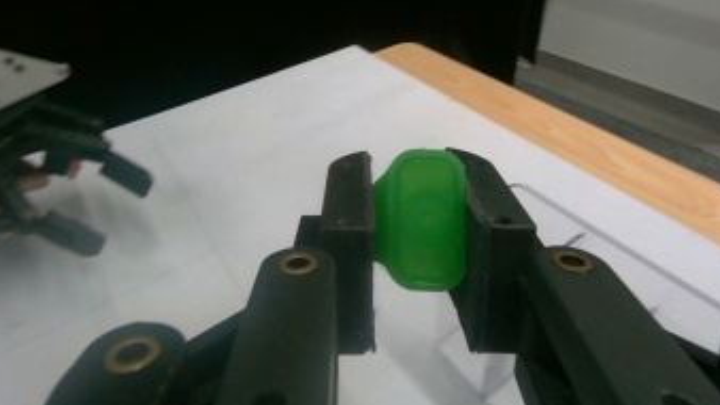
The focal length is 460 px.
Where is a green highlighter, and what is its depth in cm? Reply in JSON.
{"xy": [420, 188], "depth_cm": 9.0}
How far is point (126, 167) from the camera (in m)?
0.355
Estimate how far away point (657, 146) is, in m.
1.439
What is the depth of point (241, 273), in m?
0.342
